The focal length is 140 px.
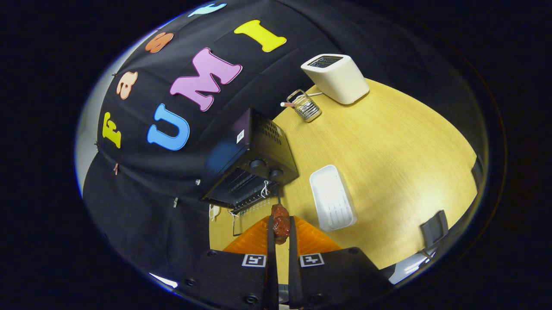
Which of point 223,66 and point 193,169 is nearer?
point 223,66

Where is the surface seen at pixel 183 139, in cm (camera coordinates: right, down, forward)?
(-62.1, -15.7, 76.2)

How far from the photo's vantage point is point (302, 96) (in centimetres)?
45.2

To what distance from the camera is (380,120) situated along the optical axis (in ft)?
0.946

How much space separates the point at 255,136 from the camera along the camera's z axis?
1.080ft

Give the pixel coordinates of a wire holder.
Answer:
(305,105)

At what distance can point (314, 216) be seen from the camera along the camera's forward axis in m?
0.304

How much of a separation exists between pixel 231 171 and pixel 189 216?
991mm

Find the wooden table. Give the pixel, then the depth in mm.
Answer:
(388, 150), 246 mm

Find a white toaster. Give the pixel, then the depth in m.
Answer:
(335,77), 0.296 m

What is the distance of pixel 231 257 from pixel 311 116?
50.1 centimetres

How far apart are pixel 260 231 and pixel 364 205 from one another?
9.13 inches

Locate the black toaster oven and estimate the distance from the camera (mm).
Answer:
(250, 159), 312 mm

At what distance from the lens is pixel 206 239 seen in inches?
33.76

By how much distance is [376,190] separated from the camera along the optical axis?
23.2cm

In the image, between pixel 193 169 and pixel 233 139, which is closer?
pixel 233 139

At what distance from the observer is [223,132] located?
2.642ft

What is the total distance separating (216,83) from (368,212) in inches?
33.85

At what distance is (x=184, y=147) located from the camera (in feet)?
2.621

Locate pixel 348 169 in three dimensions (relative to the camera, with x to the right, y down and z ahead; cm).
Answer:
(16.4, 2.4, 30.5)

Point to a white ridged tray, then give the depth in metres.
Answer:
(332,198), 0.263 metres
